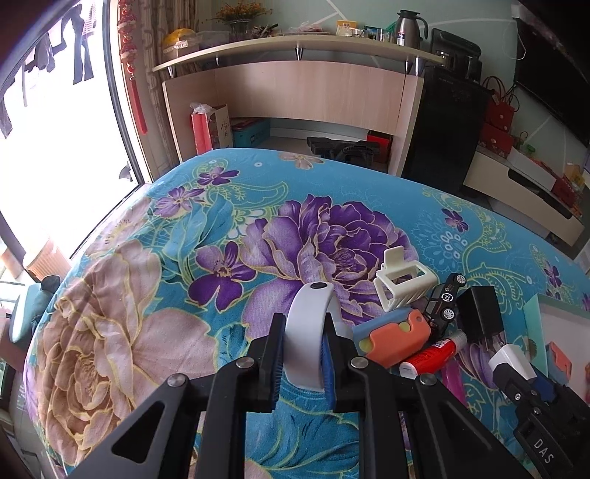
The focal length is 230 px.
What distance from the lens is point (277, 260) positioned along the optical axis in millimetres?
219

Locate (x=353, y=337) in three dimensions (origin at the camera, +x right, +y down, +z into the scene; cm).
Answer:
(4.0, 5.7, 15.7)

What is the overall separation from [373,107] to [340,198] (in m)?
1.112

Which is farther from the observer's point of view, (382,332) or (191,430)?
(382,332)

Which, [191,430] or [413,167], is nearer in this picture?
[191,430]

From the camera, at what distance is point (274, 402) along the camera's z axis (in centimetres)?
6.7

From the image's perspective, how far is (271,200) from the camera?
283 mm

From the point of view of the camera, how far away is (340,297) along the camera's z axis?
196 millimetres

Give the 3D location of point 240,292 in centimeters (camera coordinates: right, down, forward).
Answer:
(-5.2, 2.9, 19.6)

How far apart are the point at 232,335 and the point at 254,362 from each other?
0.103 meters

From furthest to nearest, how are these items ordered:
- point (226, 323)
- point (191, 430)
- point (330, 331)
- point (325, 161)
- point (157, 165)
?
point (157, 165), point (325, 161), point (226, 323), point (330, 331), point (191, 430)

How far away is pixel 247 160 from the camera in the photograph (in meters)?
0.353

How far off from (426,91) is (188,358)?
1232 mm

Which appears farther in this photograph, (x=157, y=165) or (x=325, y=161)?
(x=157, y=165)

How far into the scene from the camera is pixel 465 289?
0.200 meters

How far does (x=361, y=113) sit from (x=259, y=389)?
4.511 ft

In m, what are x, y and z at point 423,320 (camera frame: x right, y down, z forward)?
(0.101, 0.050, 0.160)

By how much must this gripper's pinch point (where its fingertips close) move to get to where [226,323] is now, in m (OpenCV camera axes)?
(-0.061, 0.019, 0.047)

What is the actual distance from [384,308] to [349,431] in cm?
11.0

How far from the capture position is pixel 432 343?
0.519ft

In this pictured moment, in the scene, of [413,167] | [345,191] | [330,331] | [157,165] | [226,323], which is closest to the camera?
[330,331]

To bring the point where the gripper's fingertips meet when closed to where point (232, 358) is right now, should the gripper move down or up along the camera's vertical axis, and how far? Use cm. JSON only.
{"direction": "down", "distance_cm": 4.1}

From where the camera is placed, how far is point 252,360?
79mm

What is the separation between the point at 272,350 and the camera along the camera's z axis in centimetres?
8.6

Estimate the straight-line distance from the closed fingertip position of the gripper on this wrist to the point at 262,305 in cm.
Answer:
6.7

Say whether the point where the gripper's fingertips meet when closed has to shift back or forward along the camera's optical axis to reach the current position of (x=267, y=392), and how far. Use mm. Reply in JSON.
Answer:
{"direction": "back", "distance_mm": 65}

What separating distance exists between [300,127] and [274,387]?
1.657 meters
